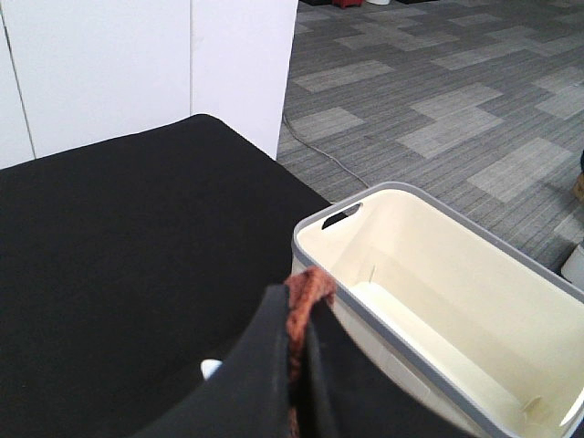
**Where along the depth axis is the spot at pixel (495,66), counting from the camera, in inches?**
164.9 in

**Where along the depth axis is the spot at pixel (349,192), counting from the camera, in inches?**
93.9 in

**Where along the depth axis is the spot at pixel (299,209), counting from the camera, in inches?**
38.0 in

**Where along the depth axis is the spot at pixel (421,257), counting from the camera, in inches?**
29.6 in

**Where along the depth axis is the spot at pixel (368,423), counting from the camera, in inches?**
2.4 in

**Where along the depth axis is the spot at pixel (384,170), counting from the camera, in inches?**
102.4 in

